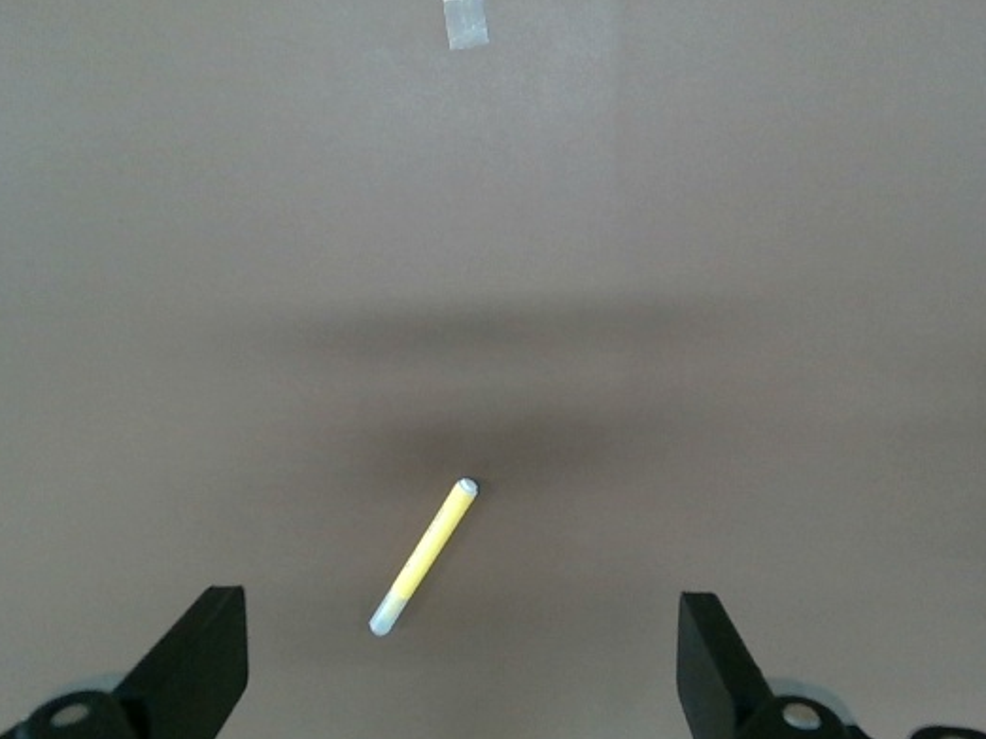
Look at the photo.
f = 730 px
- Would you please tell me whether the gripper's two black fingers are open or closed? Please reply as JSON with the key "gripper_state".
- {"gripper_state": "open"}
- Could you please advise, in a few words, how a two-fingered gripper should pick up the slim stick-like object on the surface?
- Grip gently across its middle
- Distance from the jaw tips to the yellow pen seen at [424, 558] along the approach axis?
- Something like 33.2 centimetres.
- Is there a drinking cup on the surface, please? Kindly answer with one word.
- No
